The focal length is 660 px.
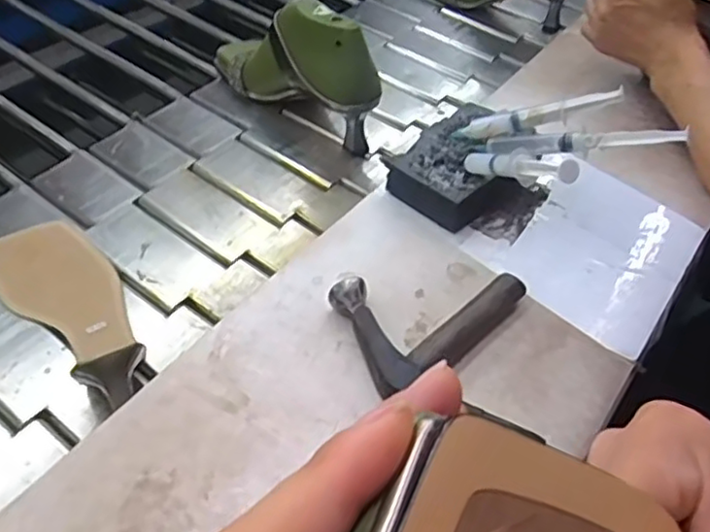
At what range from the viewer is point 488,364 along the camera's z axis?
0.450 meters

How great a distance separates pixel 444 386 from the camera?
17.4 cm

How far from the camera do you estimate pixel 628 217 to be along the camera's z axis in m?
0.550

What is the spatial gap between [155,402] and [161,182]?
0.920 ft

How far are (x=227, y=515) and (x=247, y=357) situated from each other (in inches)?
3.98

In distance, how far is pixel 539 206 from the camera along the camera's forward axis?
1.813 ft

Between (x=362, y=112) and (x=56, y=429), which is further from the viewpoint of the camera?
(x=362, y=112)

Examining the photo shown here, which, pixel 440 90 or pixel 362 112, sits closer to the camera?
pixel 362 112

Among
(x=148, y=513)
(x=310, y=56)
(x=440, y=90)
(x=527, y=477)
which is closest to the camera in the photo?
(x=527, y=477)

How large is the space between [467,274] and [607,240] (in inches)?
5.16

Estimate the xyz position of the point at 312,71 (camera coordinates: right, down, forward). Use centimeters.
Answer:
(-4.0, -18.6, 62.2)

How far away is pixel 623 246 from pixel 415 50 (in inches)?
16.57

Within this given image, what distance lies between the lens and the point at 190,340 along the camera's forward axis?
528 mm

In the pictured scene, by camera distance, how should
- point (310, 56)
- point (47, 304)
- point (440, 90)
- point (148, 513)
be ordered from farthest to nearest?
point (440, 90) → point (310, 56) → point (47, 304) → point (148, 513)

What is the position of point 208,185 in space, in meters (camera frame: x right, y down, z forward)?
(-0.140, -0.078, 0.646)

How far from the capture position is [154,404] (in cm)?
42.8

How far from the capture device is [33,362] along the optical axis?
515 millimetres

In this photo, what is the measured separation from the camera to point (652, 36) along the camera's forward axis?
596 mm

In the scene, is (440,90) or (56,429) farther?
(440,90)

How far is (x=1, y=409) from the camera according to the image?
49.1 centimetres

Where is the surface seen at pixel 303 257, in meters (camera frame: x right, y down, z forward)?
(-0.038, -0.007, 0.507)

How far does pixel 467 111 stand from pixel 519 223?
11.9 centimetres

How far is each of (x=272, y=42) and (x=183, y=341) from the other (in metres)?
0.322
